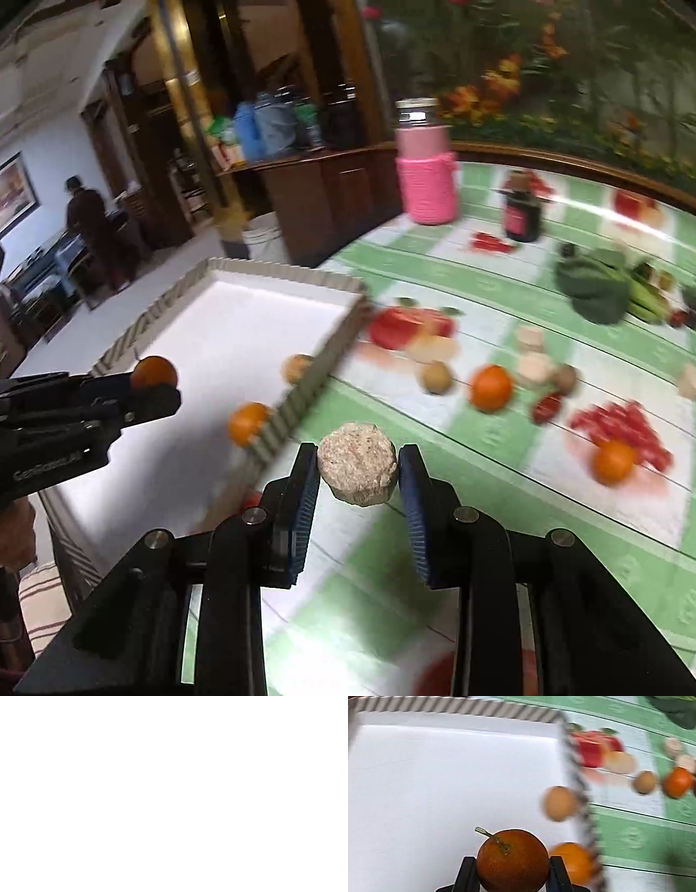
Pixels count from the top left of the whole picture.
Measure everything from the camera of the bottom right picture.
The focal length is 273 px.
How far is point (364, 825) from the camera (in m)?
0.193
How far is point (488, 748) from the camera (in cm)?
26.4
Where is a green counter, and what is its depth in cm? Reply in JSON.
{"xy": [647, 831], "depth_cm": 22.8}
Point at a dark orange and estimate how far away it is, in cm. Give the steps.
Position in the image: (513, 864)
Endpoints: (475, 864), (548, 864)
Span in pixels = 548 - 475 = 73 px
Real span ≈ 3.0 cm
Distance = focal length · real span / span in pixels = 273 · 3.0 / 73 = 11.2 cm
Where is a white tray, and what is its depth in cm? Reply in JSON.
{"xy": [418, 786], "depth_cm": 22.4}
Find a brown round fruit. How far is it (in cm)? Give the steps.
Position in the image: (560, 803)
Endpoints: (541, 801), (577, 807)
Span in pixels = √((577 - 541)² + (807 - 801)²) = 36 px
Real span ≈ 3.0 cm
Distance = focal length · real span / span in pixels = 273 · 3.0 / 36 = 22.8 cm
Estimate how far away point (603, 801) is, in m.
0.246
